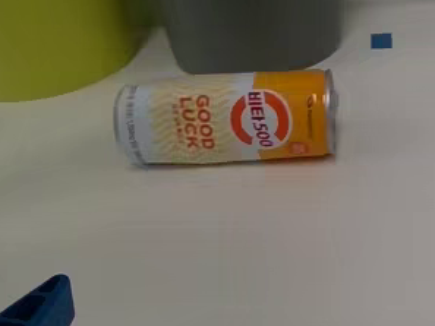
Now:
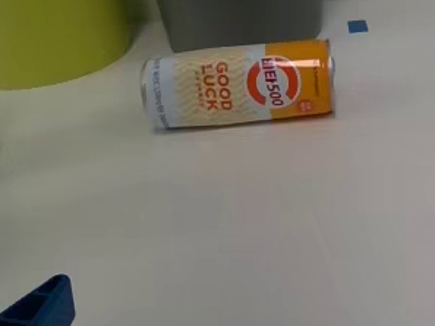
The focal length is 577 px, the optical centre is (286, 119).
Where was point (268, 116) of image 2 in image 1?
[256, 156]
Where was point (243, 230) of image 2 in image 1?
[199, 311]
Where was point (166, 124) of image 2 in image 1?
[142, 161]
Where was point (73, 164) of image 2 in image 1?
[38, 201]
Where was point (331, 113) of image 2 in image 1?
[329, 155]
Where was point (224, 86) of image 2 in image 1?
[205, 123]
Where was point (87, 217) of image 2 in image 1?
[33, 274]
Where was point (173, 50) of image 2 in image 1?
[177, 61]
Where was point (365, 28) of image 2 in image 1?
[389, 43]
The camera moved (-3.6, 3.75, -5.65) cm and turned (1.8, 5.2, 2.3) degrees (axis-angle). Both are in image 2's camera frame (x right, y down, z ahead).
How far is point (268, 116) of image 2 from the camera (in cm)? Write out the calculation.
Same point in image 1: (256, 156)
Lens distortion: small
With the camera's turn undone = (256, 156) rotated by (-1.8, -5.2, -2.3) degrees = (205, 177)
Parallax in x = 205 - 268 = -63 px
Pixels from centre = 205 - 286 = -81 px
Depth = (focal length * move right - pixels from centre * move ahead) / parallax = (577 * (-3.6) - (-81) * (-5.65)) / (-63) = (-2077.2 - 457.65) / (-63) = -2534.85 / (-63) = 40.2 cm
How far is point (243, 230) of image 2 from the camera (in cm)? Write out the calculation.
Same point in image 1: (199, 311)
Lens distortion: small
With the camera's turn undone = (199, 311) rotated by (-1.8, -5.2, -2.3) degrees = (152, 339)
Parallax in y = 339 - 230 = 109 px
Pixels from centre = 339 - 119 = 220 px
Depth = (focal length * move down - pixels from centre * move ahead) / parallax = (577 * 3.75 - 220 * (-5.65)) / 109 = (2163.75 - (-1243)) / 109 = 3406.75 / 109 = 31.3 cm
